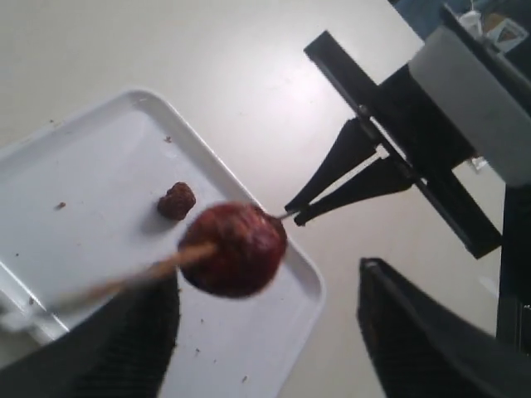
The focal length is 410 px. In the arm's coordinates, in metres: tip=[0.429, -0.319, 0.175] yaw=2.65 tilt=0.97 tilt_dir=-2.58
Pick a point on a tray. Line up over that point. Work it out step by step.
Tray: pixel (105, 162)
Going straight down, the gripper lands at: (84, 336)
Gap right in the picture ≈ -0.006 m (measured parallel to the ground, though from here the point appears right of the landing spot)
Gap up in the picture ≈ 0.127 m
Picture right, in the arm's axes = (cos(yaw), sin(yaw)) = (cos(2.65), sin(2.65)) = (-0.882, 0.472)
Picture up, in the arm's axes = (-sin(yaw), cos(yaw)) = (-0.472, -0.882)
Move = gap right × picture right + gap up × picture up = -0.006 × (-0.882, 0.472) + 0.127 × (-0.472, -0.882) = (-0.055, -0.115) m
Target = tip + move = (0.429, -0.319) + (-0.055, -0.115) = (0.374, -0.434) m
Distance to move = √((-0.055)² + (-0.115)²) = 0.127 m
Already lined up (within 0.02 m)? 0.127 ≥ 0.02, so no
